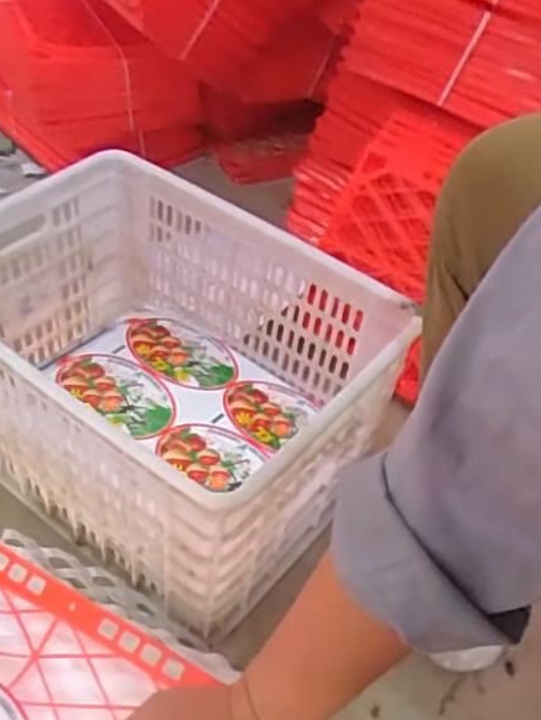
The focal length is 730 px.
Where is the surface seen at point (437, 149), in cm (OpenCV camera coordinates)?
(21.9, -27.7, 101.3)

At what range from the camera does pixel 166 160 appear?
138.2 cm

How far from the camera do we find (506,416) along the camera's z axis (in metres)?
0.350

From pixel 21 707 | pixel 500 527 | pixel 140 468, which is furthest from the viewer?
pixel 140 468

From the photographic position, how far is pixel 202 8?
1149 millimetres

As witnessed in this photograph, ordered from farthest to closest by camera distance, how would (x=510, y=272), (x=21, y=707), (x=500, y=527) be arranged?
(x=21, y=707)
(x=500, y=527)
(x=510, y=272)

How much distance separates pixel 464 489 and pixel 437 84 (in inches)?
32.55

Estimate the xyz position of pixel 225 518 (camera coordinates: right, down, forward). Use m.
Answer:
(-0.037, 0.132, 0.591)

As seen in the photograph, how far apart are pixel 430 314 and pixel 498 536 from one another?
0.771 ft

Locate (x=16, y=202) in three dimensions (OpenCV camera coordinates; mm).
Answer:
(-290, -179, 827)

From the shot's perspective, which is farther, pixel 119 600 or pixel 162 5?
pixel 162 5

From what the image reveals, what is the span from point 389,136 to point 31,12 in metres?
0.621

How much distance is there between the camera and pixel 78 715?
1.680ft

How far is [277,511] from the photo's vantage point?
68.7cm

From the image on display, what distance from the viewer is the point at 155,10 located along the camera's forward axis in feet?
3.597

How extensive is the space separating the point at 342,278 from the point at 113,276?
374 mm

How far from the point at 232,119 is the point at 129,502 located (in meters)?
0.934

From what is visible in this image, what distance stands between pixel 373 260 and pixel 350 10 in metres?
0.540

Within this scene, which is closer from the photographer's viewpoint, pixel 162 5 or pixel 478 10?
pixel 478 10

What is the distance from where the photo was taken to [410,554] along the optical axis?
0.382 metres

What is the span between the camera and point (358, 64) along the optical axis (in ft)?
3.691

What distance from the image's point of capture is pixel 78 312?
101.6cm

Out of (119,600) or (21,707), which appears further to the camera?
(119,600)
